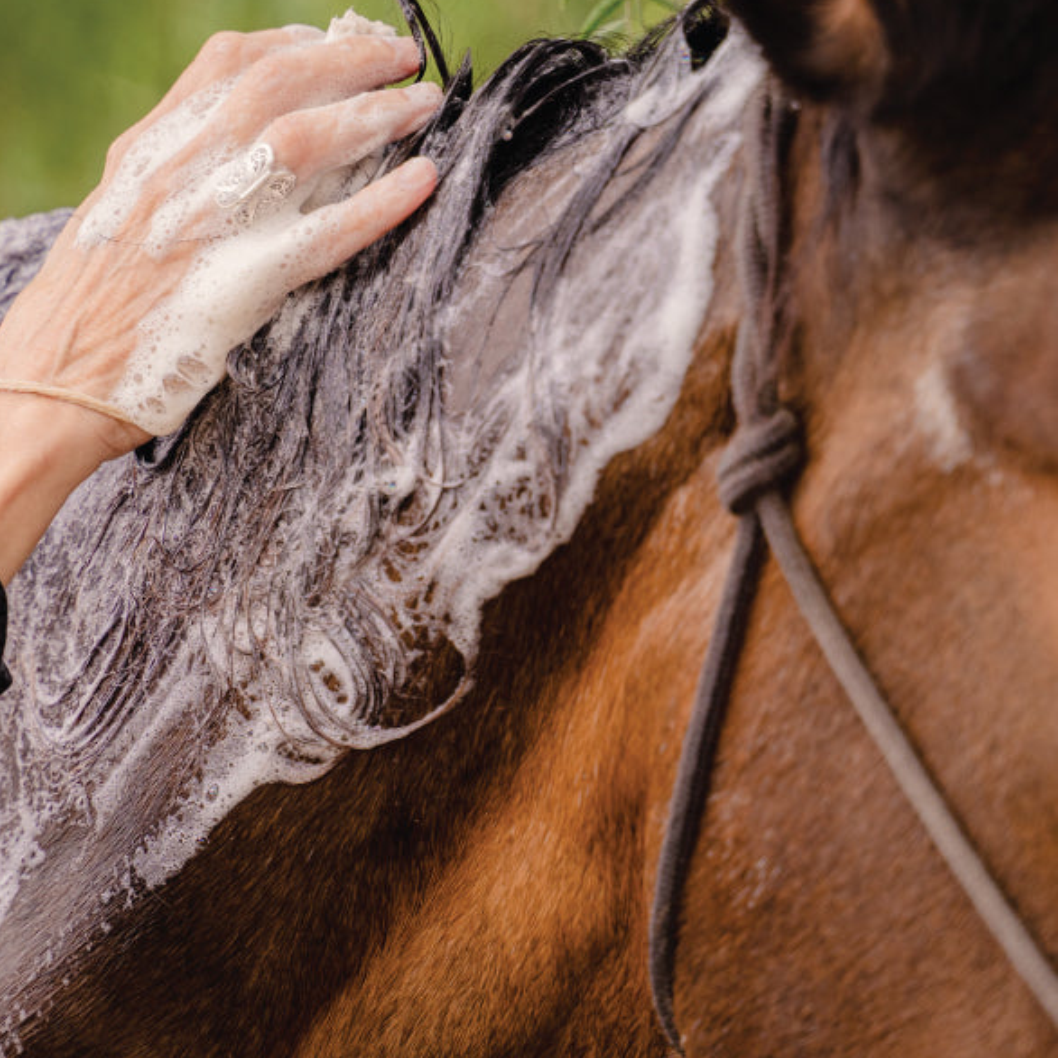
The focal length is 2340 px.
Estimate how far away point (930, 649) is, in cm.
73.6
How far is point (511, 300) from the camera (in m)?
0.817
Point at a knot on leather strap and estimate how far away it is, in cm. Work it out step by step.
Pixel: (761, 461)
Edge pixels: (723, 502), (795, 417)
Apparent size = √((795 − 723)² + (502 − 417)²) = 111 px
Physical size ≈ 3.6 cm
Distance = focal length × physical size ÷ apparent size = 2340 × 3.6 ÷ 111 = 75.9 cm
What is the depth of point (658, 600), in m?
0.786
